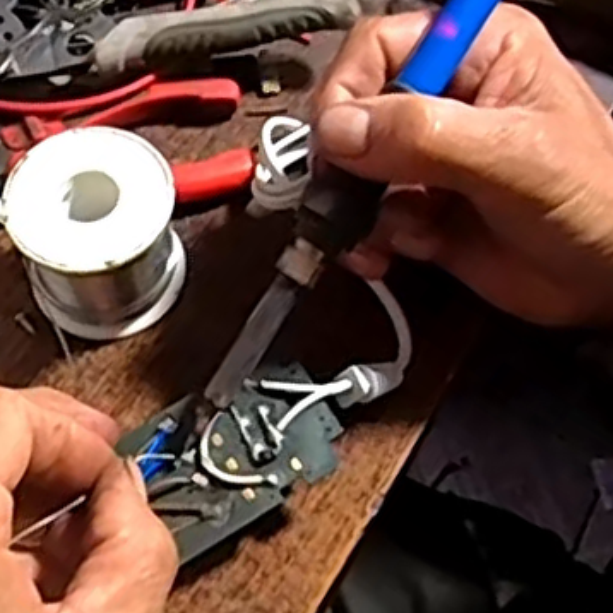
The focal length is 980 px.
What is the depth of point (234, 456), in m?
0.28
